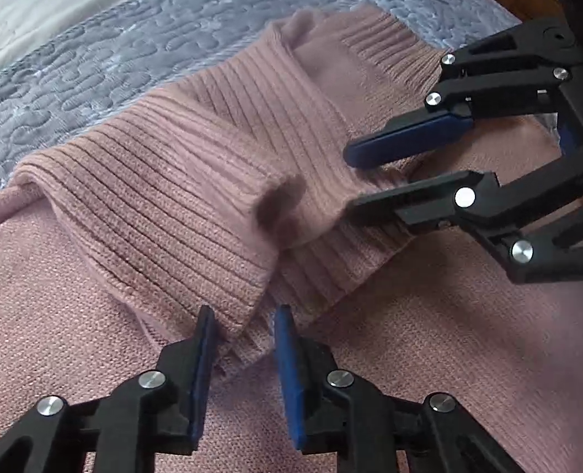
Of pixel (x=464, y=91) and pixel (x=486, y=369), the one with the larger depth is pixel (x=486, y=369).
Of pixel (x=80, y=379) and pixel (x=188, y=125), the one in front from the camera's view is pixel (x=80, y=379).
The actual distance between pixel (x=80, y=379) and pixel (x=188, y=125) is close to 12.8 cm.
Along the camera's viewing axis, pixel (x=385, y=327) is 15.0 cm out.
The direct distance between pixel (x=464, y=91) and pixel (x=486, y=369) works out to 12.8 cm.
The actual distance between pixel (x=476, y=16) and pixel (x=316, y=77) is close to 39.4 cm.
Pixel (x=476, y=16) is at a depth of 37.9 cm.
